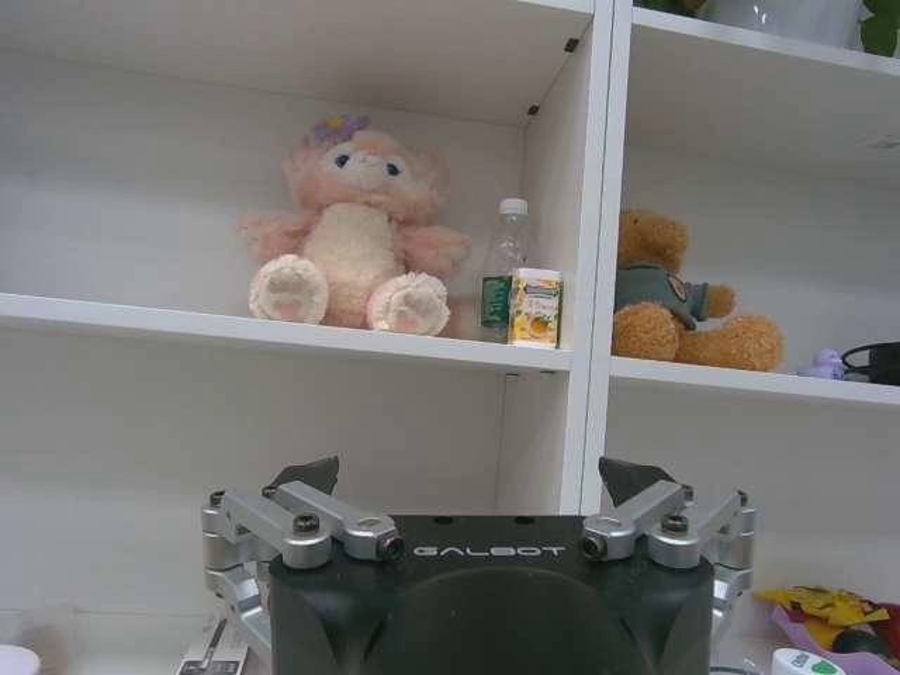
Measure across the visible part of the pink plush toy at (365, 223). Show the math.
Physical size ≈ 20.3 cm
Opposite edges: (270, 214), (456, 232)
Apparent size = sqrt((456 - 270)^2 + (232 - 214)^2) = 187 px
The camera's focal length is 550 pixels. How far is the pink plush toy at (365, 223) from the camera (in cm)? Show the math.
Depth = focal length * physical size / apparent size = 550 * 20.3 / 187 = 59.7 cm
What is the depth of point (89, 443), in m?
0.655
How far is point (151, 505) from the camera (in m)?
0.660
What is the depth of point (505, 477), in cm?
68.0
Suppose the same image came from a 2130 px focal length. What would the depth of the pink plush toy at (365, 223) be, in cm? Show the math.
Depth = focal length * physical size / apparent size = 2130 * 20.3 / 187 = 231.2 cm
